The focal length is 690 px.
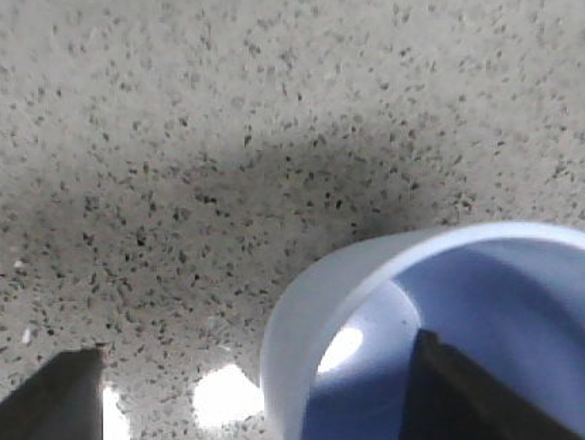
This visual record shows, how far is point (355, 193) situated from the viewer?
8.73 inches

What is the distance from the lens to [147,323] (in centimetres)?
21.0

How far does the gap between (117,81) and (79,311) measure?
0.232ft

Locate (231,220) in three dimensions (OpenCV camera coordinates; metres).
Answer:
(-0.019, 0.000, 0.215)

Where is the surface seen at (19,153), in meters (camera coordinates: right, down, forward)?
(-0.082, -0.020, 0.204)

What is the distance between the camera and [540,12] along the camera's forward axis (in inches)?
9.19

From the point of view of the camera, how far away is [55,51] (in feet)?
0.677

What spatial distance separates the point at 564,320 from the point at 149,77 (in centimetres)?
13.4

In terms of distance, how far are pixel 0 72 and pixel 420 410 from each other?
0.159 metres

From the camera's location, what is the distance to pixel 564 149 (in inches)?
9.20

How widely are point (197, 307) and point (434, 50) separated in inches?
4.39

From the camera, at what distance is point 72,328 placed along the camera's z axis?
0.206 metres

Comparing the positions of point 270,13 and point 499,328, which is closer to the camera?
point 499,328

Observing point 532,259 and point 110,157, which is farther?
point 110,157

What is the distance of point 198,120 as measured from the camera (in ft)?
0.700

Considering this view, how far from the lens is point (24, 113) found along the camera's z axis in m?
0.204

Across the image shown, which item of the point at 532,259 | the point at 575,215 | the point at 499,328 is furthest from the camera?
the point at 575,215

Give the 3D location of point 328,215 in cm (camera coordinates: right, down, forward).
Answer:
(1.1, -0.1, 22.0)

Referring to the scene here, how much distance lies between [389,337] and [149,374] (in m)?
0.076

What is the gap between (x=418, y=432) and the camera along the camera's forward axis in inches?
4.46

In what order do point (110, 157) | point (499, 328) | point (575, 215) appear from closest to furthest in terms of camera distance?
point (499, 328) → point (110, 157) → point (575, 215)

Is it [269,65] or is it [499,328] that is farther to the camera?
[269,65]

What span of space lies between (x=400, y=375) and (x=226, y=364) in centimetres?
5.6
